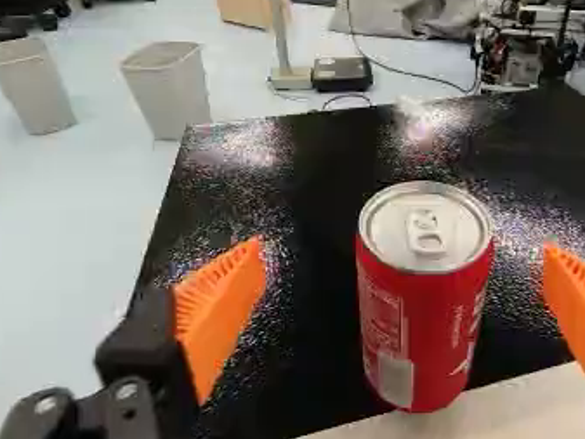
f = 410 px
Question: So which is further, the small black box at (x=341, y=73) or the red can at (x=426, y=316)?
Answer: small black box

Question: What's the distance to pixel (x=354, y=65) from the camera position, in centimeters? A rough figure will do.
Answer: 246

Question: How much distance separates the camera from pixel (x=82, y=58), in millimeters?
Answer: 3195

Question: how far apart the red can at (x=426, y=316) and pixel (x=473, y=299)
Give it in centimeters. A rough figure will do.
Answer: 2

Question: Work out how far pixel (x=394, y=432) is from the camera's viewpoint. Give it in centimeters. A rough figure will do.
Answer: 21

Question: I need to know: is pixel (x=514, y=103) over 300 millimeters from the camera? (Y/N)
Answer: Y

